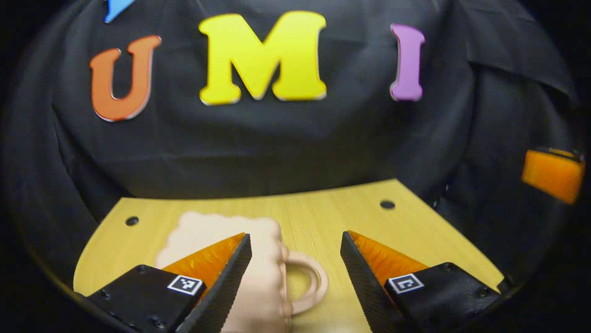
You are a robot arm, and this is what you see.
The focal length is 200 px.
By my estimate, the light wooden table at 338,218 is 52 cm from the camera.
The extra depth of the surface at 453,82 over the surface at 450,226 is 10 cm.
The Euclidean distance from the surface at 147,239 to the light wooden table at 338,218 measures 54 cm.
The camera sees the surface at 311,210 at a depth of 56 cm.
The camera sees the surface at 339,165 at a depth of 64 cm.
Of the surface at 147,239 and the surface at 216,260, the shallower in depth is the surface at 216,260.
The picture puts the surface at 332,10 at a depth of 40 cm.
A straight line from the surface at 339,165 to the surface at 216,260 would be 57 cm long.
